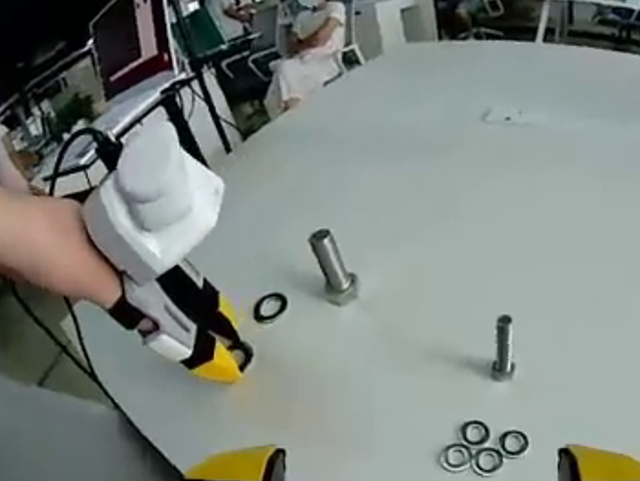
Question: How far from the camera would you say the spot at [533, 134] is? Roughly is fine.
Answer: Approx. 46 cm.

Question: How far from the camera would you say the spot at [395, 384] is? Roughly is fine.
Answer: Approx. 26 cm.

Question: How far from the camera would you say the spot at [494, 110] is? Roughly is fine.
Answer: Approx. 55 cm.

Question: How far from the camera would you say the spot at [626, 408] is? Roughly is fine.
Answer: Approx. 17 cm.

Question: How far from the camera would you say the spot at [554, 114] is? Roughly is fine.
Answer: Approx. 49 cm.

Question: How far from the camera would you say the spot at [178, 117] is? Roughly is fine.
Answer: Approx. 88 cm.

